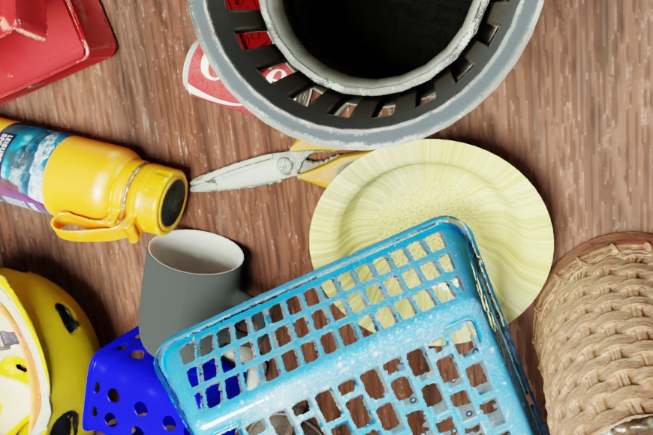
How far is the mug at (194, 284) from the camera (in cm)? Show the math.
Endpoints: (156, 236), (155, 354)
Actual size ≈ 10.4 cm
Apparent size = √((156 - 155)² + (354 - 236)²) = 118 px
Focal length ≈ 690 px
Depth = focal length × actual size / apparent size = 690 × 10.4 / 118 = 60.8 cm
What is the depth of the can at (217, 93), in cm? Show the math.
Endpoints: (189, 48), (293, 73)
Actual size ≈ 8.7 cm
Apparent size = √((293 - 189)² + (73 - 48)²) = 107 px
Depth = focal length × actual size / apparent size = 690 × 8.7 / 107 = 56.1 cm
